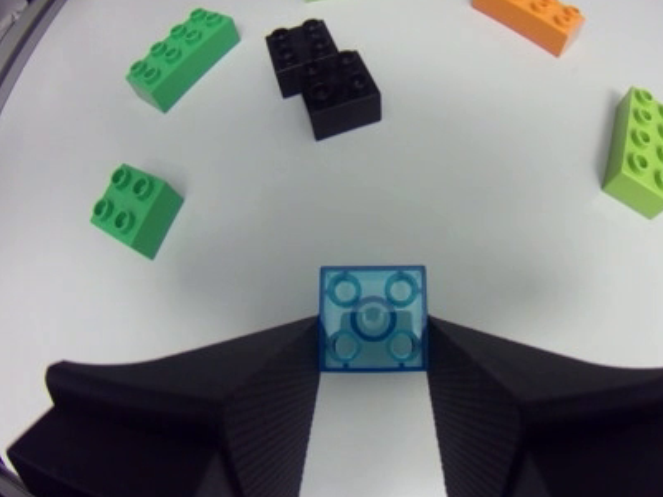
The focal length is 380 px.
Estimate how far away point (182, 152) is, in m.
0.17
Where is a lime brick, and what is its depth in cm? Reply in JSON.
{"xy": [642, 162], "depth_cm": 13.7}
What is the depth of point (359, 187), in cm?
15.6
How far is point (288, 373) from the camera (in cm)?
6.8
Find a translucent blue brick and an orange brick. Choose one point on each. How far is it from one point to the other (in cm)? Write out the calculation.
Translucent blue brick: at (372, 296), depth ≈ 10.8 cm
Orange brick: at (523, 7), depth ≈ 17.7 cm
Offset across the image ≈ 16.8 cm
Depth offset = 17.7 - 10.8 = 6.9 cm
Distance = √(offset across the image² + depth offset²) = √(16.8² + 6.9²) = 18.2 cm
